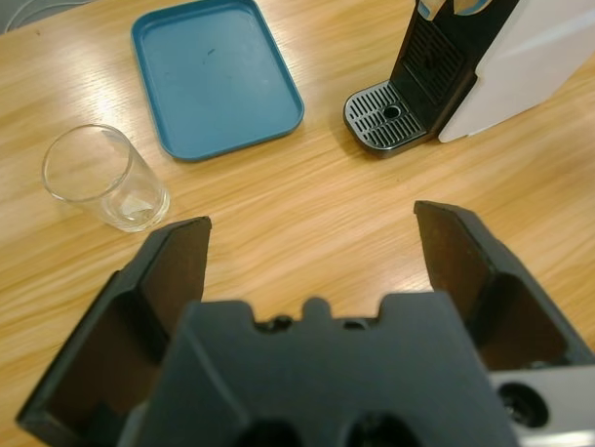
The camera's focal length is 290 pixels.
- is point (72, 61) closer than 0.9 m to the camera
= yes
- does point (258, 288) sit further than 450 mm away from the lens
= no
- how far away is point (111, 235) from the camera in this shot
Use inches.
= 12.0
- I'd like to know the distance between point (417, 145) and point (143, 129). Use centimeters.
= 32.5
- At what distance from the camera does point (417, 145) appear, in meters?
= 0.349
